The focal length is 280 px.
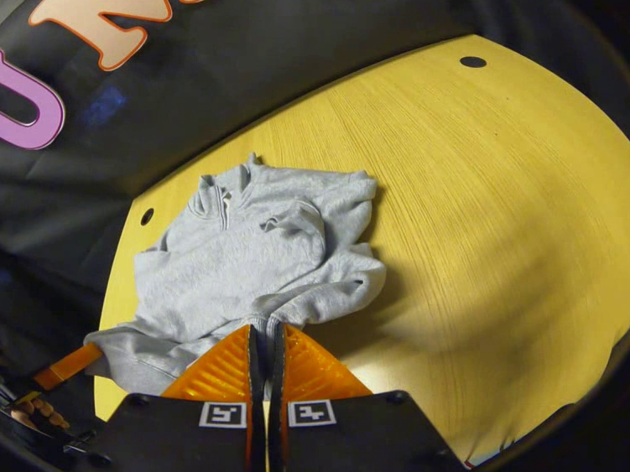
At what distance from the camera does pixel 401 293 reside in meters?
0.271

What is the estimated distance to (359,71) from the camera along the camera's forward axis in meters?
0.500

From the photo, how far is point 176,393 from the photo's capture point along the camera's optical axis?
7.4 cm

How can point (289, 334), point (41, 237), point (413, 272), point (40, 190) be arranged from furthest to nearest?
point (41, 237), point (40, 190), point (413, 272), point (289, 334)

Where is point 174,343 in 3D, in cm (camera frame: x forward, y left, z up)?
(30.4, 18.1, -17.1)

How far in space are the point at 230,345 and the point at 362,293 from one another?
4.06 inches

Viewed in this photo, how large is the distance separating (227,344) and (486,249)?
0.869 ft

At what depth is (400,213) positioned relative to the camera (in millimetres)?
317

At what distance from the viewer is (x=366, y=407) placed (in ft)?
0.228

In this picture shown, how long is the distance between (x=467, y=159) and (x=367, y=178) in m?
0.145

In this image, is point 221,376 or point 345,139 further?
point 345,139

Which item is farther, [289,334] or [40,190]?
[40,190]

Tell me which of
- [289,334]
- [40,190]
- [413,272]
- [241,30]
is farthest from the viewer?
[40,190]

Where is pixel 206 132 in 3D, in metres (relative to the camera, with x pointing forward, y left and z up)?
(0.513, 0.230, 0.259)

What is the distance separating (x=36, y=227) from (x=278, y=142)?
76.3cm

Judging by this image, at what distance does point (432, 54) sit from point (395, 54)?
89 mm

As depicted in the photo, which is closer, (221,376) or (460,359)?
(221,376)

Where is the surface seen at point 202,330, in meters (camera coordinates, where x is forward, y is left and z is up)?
(0.312, 0.141, -0.145)

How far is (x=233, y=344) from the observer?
0.387ft

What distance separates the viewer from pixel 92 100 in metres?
0.333

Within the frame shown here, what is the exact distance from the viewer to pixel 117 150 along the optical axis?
18.37 inches

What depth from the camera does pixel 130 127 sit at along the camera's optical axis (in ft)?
1.414

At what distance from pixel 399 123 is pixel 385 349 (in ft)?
1.187
